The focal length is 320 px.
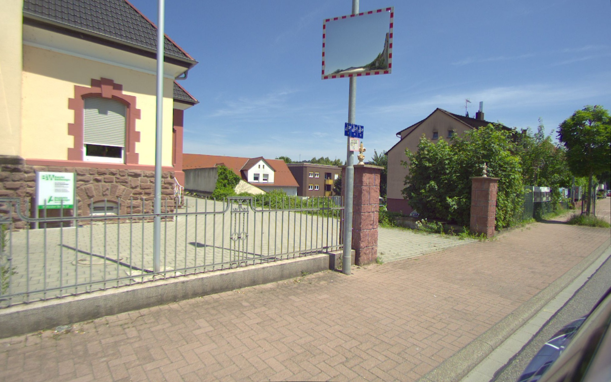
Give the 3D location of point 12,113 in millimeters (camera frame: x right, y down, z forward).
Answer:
(-7544, -1869, 8256)

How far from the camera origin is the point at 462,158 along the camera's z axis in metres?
10.6

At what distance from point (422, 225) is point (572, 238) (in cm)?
437

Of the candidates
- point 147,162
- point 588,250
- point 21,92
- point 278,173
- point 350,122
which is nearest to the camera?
point 350,122

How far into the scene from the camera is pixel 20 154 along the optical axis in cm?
869

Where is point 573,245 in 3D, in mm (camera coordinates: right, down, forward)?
(7198, 1489, 8355)

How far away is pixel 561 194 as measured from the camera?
714 inches

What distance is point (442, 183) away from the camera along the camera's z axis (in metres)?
10.7

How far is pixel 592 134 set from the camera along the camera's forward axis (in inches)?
539

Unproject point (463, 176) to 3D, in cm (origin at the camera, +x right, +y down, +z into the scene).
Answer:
(544, -36, 1063)

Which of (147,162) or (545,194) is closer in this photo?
(147,162)

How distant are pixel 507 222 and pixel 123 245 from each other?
10977 mm

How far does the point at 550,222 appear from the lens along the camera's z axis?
13284 mm

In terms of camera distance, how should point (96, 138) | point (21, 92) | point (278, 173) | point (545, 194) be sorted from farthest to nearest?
1. point (278, 173)
2. point (545, 194)
3. point (96, 138)
4. point (21, 92)

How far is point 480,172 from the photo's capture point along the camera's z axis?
32.3 feet

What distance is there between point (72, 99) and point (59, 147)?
1.47 metres

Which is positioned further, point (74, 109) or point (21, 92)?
point (74, 109)

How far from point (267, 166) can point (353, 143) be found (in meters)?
40.4

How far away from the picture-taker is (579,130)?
13.8 meters

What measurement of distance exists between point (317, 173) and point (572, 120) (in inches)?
2401

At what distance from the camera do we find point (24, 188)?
28.2ft

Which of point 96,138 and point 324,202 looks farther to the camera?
point 96,138

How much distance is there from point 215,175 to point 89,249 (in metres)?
22.0
